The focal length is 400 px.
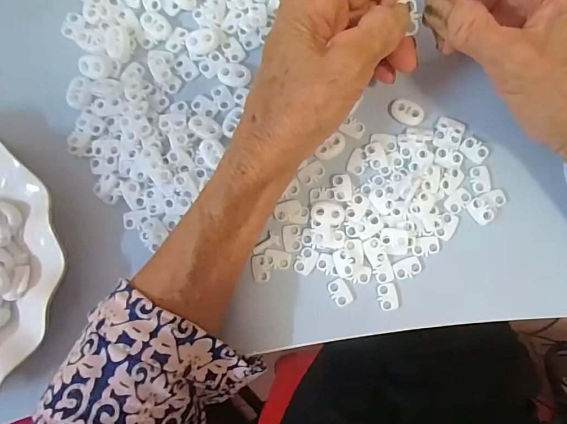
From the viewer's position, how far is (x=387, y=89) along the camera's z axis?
0.274 m

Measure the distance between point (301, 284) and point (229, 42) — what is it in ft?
0.575

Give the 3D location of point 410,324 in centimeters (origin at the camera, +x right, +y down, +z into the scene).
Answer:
(8.4, 7.4, 24.4)

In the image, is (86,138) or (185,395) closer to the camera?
(185,395)

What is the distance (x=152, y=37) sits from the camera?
30.7 cm

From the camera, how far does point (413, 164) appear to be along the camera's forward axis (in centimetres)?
26.1

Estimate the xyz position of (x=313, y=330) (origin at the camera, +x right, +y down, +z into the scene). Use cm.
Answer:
(2.1, 7.9, 25.4)

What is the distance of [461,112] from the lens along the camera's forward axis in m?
0.261

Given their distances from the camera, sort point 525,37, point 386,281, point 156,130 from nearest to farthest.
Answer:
point 525,37, point 386,281, point 156,130

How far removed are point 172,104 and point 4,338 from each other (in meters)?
0.184

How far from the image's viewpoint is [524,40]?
0.619 feet

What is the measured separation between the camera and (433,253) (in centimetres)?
24.9

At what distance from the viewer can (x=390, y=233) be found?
25.3 centimetres

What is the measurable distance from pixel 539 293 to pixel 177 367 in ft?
0.743

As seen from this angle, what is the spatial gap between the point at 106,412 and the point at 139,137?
17.2cm

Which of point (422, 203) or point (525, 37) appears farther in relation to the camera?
point (422, 203)

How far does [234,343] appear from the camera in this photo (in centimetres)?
25.8

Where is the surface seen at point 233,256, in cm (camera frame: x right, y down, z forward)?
(-2.7, 2.7, 23.6)

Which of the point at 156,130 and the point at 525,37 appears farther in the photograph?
the point at 156,130

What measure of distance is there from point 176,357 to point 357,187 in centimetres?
15.1

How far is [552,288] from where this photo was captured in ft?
0.760

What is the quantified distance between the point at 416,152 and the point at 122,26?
21.7 cm

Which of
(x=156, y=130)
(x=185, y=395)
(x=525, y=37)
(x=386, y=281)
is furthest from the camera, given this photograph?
(x=156, y=130)
